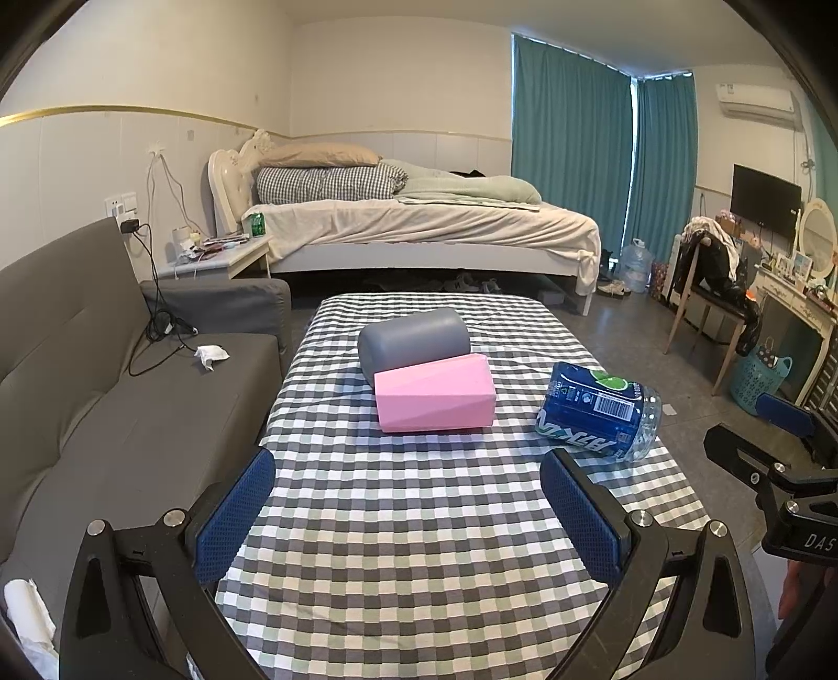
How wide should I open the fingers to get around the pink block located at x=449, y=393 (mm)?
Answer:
About 57 millimeters across.
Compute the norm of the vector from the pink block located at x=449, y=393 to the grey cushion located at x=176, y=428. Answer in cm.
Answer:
roughly 58.9 centimeters
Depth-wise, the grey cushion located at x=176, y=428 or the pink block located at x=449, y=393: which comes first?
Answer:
The closer one is the pink block.
